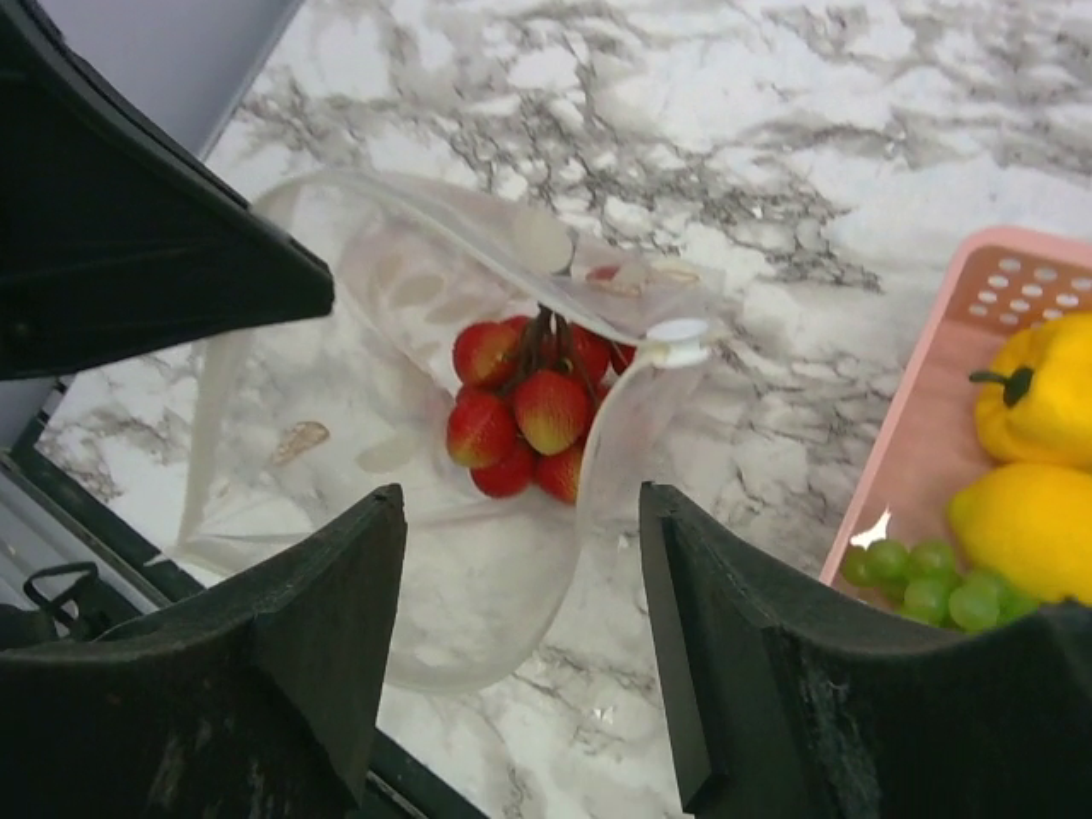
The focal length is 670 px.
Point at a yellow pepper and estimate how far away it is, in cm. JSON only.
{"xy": [1033, 408], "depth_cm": 29.3}
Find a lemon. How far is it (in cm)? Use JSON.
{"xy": [1021, 521], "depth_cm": 29.1}
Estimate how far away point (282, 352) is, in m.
0.508
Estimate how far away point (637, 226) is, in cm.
44.5
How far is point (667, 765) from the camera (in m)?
0.363
